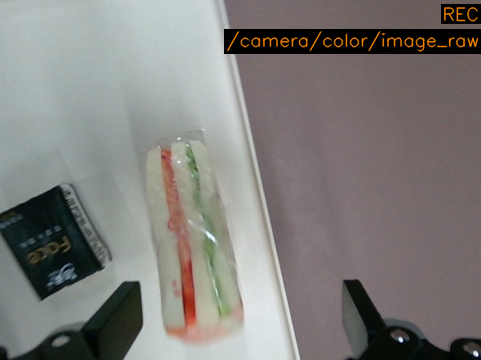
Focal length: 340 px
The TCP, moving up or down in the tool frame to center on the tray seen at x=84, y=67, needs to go 118mm up.
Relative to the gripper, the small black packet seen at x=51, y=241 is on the left.
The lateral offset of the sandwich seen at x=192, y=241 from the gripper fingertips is 36mm left.
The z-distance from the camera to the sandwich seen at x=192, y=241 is 210mm.
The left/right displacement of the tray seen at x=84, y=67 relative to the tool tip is 141mm left.
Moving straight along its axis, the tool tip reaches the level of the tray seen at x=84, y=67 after 140mm.
